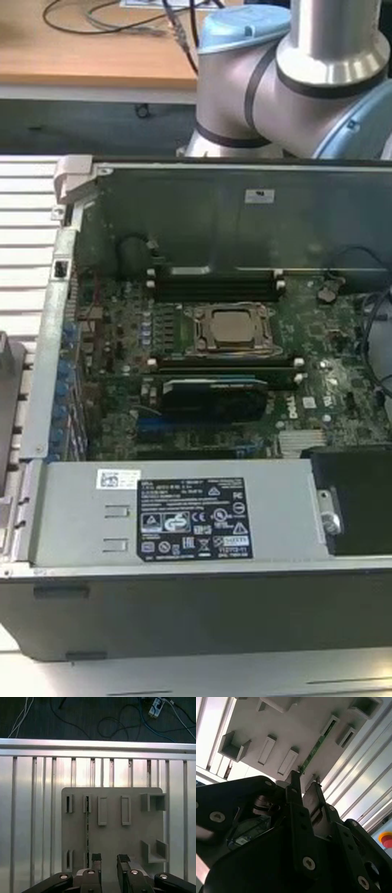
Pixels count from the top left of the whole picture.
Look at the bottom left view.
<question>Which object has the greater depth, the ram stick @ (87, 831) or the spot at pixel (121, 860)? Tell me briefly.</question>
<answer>The ram stick @ (87, 831), by depth.</answer>
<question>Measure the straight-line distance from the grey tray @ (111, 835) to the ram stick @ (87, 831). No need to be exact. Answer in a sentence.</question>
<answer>They're about 0.05 m apart.</answer>
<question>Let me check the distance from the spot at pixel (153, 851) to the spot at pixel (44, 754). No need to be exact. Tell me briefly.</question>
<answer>Looks like 0.30 m.</answer>
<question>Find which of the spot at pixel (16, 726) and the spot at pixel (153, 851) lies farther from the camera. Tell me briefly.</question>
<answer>Probably the spot at pixel (16, 726).</answer>
